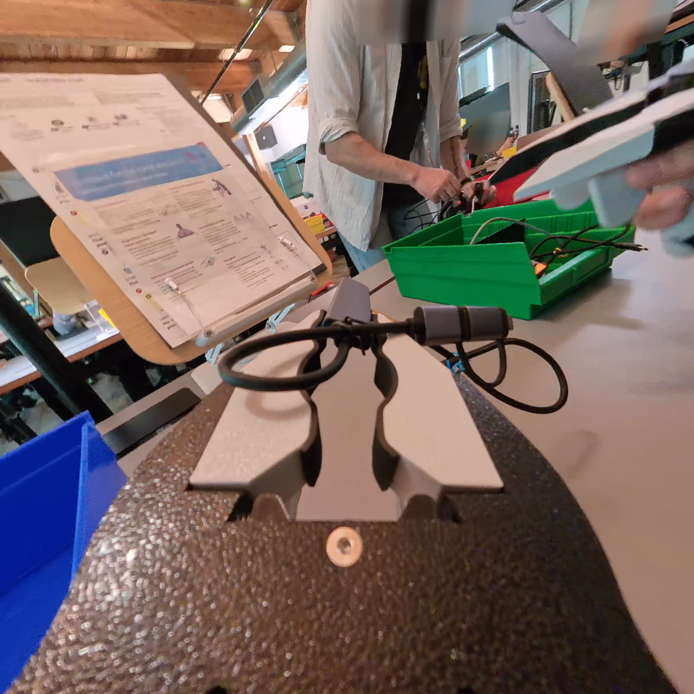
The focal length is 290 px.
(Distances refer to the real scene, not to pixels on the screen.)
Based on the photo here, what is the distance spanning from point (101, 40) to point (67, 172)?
15.064ft

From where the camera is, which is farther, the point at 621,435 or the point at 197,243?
the point at 197,243

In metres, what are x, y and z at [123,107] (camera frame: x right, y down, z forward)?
(-0.347, -0.371, 0.451)

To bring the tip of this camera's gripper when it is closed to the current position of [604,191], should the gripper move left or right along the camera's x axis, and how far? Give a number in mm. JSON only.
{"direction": "right", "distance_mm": 159}

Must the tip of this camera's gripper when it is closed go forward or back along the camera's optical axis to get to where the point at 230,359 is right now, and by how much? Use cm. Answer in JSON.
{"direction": "back", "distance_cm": 6.6}

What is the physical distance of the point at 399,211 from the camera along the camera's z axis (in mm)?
1173

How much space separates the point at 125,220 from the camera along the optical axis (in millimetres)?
389

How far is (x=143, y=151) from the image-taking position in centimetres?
43.3

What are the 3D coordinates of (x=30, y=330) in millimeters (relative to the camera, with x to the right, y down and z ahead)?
(-638, -34, 587)

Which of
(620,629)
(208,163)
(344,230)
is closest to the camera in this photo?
(620,629)

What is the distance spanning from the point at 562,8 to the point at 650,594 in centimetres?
814.8

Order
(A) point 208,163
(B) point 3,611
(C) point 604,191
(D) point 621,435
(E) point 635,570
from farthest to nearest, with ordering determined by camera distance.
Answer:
1. (A) point 208,163
2. (B) point 3,611
3. (D) point 621,435
4. (C) point 604,191
5. (E) point 635,570

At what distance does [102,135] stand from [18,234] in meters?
1.157

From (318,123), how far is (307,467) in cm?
111.6

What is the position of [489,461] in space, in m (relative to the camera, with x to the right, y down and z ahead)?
(0.034, 0.027, 0.069)

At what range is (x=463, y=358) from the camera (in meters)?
0.150

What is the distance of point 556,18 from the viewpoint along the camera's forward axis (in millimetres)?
4920

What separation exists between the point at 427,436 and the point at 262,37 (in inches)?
237.38

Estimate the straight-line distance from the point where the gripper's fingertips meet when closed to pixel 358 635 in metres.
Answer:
0.125

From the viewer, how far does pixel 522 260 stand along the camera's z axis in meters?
0.328

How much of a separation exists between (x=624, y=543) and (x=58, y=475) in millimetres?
430

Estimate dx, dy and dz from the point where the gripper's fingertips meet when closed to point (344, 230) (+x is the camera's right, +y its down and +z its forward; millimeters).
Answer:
(-11, -465, 1042)

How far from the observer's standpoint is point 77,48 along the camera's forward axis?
140.01 inches

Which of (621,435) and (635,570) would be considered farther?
(621,435)

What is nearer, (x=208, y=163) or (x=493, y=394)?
(x=493, y=394)

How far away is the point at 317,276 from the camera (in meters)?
0.515

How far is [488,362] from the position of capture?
32.1cm
